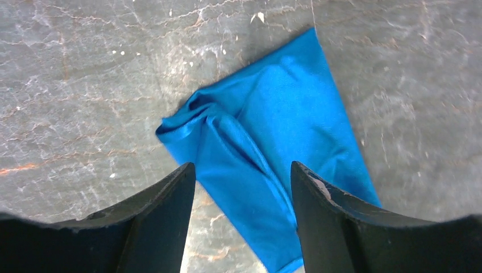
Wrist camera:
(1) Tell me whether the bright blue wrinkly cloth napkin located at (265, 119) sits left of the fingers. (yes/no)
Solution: no
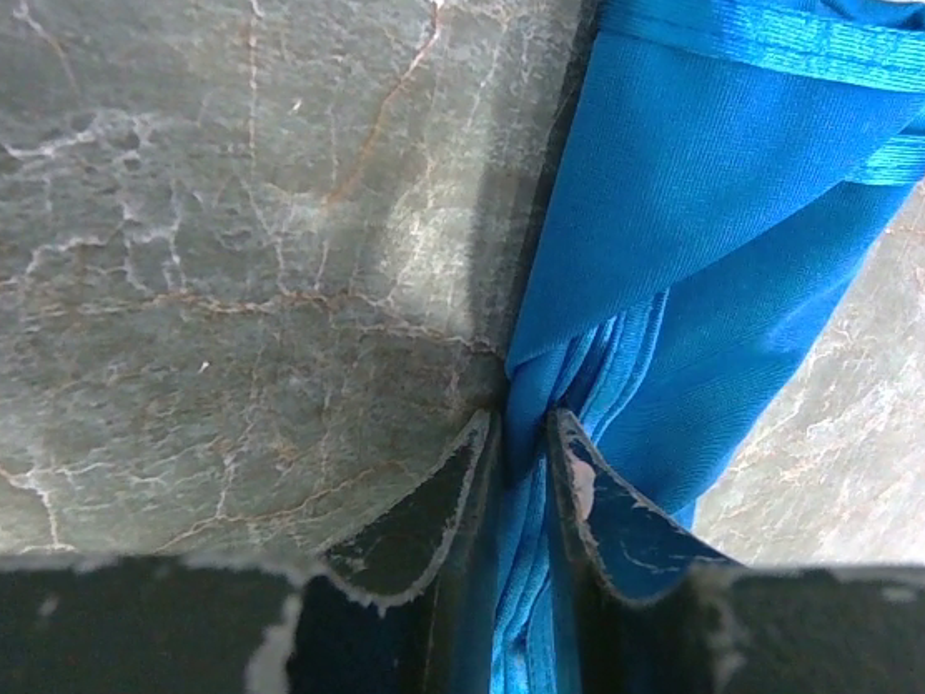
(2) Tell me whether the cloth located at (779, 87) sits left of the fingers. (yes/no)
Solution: no
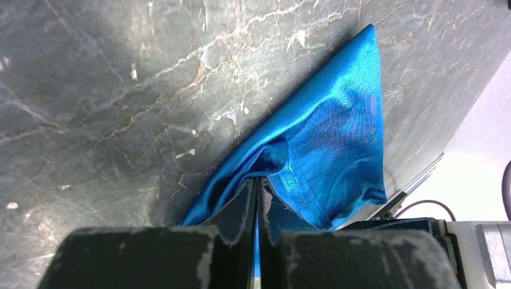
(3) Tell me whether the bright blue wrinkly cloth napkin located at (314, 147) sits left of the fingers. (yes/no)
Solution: no
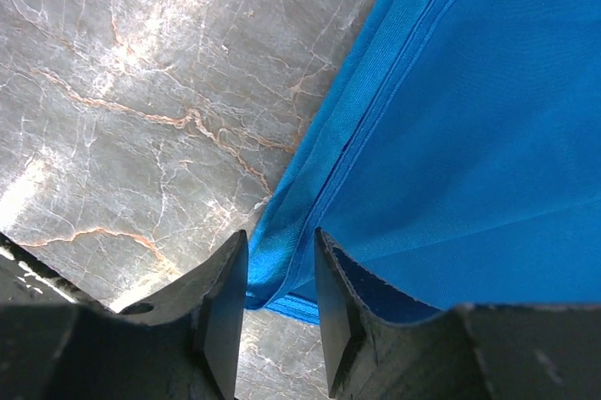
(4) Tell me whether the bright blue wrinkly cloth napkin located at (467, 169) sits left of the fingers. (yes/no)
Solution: no
